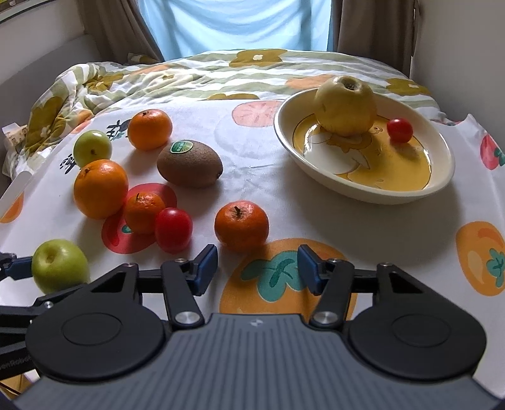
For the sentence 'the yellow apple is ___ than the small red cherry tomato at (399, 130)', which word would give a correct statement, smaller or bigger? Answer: Bigger.
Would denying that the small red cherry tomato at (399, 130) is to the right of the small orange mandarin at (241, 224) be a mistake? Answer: Yes.
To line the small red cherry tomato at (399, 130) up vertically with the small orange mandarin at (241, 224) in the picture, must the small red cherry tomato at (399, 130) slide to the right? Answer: No.
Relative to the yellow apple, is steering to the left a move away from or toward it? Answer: Away from.
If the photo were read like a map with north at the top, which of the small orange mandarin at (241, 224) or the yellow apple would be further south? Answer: The small orange mandarin.
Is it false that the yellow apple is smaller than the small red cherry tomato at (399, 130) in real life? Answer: Yes.
